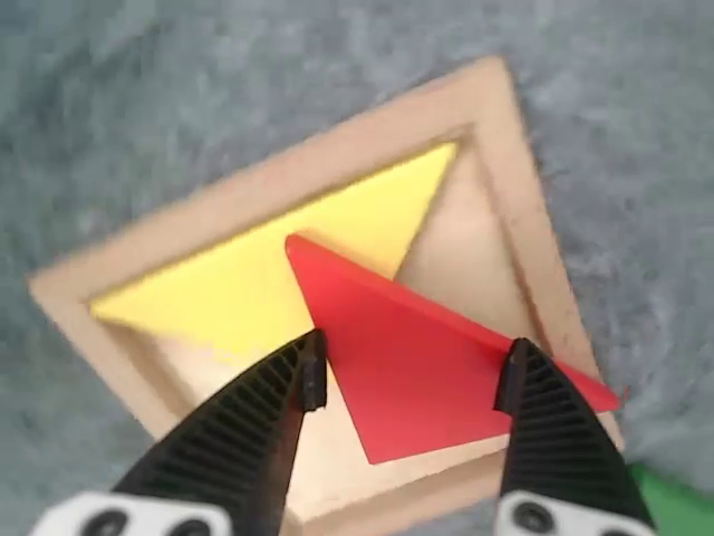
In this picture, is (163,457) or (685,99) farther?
(685,99)

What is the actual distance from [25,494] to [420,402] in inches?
5.67

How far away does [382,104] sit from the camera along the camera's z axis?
112 mm

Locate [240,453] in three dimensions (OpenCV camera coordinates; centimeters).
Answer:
(-2.2, 3.1, 8.6)

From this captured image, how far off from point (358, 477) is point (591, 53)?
0.137 metres

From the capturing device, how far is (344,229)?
0.114 meters

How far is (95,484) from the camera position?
16.9 cm

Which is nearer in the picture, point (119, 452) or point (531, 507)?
point (531, 507)

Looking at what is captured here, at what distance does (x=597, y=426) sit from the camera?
0.302ft

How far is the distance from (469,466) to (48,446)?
13.4 centimetres

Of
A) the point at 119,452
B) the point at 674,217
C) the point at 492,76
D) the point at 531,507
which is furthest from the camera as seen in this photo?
the point at 119,452

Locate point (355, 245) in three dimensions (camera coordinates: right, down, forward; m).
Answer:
(-0.003, -0.005, 0.116)

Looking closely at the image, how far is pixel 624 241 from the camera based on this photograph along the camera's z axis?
12.7cm

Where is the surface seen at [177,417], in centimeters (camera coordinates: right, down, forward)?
(-5.4, 4.2, 14.4)

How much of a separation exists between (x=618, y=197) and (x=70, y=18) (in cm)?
12.9

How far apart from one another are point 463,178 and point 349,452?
9.3cm

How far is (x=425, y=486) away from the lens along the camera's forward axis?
161 millimetres

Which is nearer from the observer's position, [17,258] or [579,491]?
[579,491]

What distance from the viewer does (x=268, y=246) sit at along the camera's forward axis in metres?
0.117

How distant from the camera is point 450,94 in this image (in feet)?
0.338

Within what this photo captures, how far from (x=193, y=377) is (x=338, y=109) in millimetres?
87

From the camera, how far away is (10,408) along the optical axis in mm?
155

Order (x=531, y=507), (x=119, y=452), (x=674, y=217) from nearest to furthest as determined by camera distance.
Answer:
(x=531, y=507)
(x=674, y=217)
(x=119, y=452)
